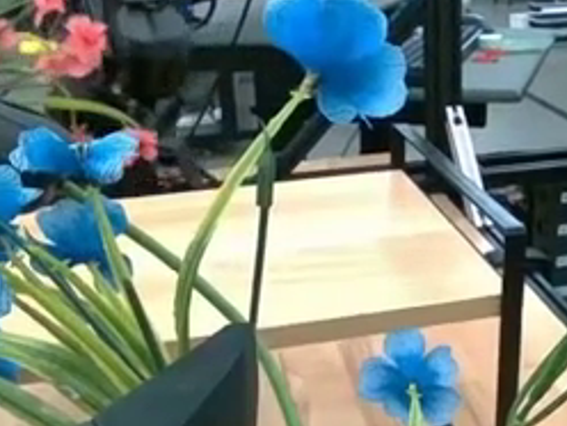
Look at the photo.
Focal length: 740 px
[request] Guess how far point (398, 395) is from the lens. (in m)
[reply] It's about 0.265 m away.
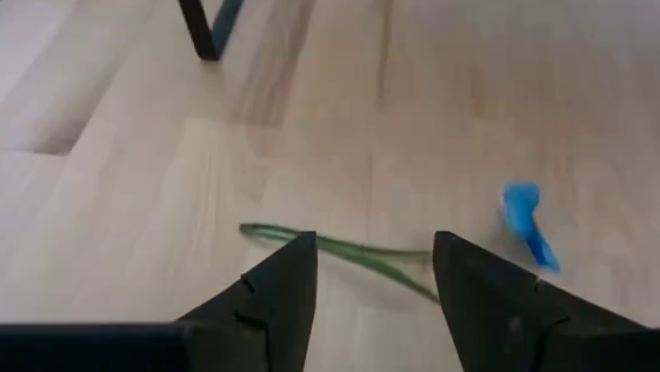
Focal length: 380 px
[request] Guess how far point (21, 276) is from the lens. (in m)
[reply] It's about 0.151 m away.
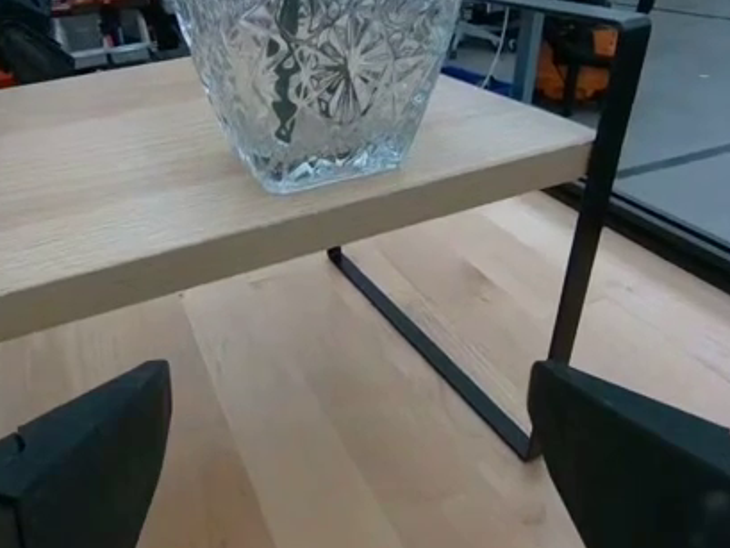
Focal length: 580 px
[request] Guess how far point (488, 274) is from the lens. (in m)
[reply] It's about 0.396 m away.
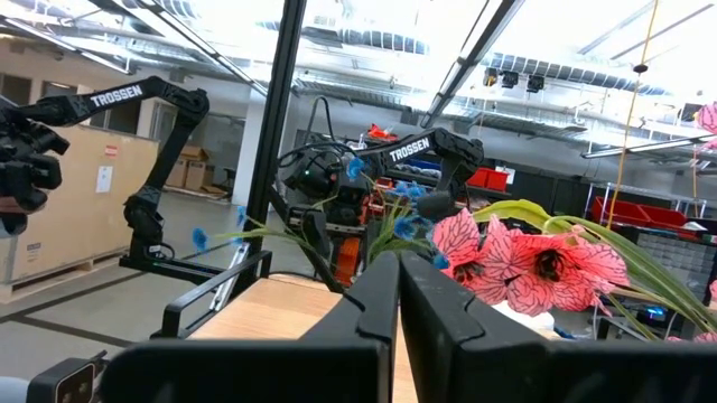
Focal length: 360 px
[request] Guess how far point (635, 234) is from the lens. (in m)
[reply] It's about 2.232 m away.
